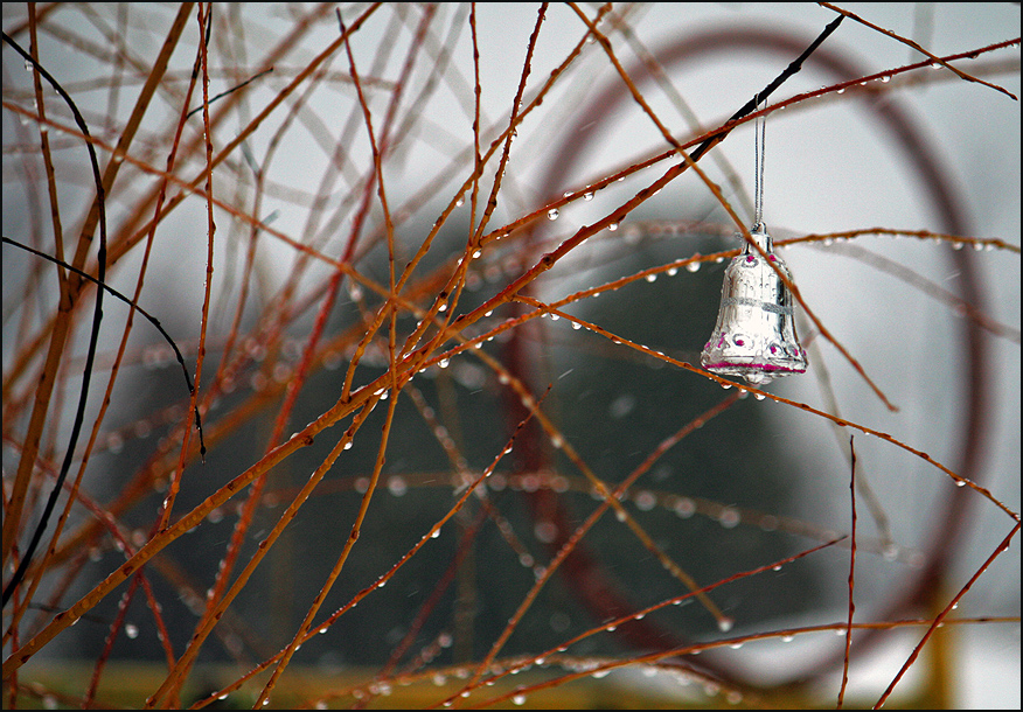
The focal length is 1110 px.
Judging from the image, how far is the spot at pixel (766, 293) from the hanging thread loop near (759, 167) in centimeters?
4.6cm.
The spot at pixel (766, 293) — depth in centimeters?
40.6cm.
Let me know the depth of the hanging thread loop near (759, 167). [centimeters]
40.0cm.
